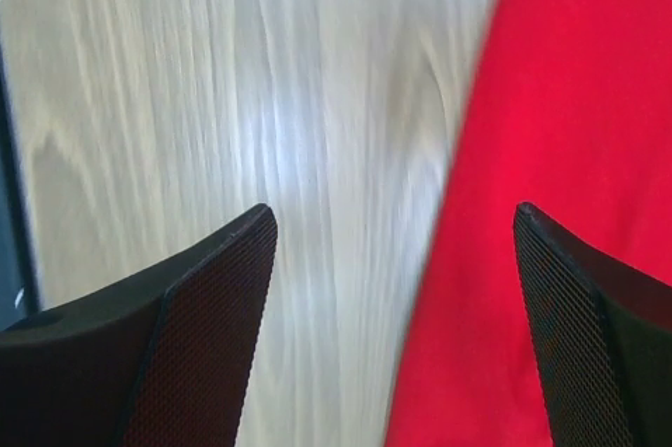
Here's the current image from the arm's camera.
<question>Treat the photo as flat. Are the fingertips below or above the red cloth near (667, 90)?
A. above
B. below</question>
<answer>B. below</answer>
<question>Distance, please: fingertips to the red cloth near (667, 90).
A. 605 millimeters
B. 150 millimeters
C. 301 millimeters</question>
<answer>B. 150 millimeters</answer>
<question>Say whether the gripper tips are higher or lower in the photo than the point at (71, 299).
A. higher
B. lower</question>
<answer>A. higher</answer>
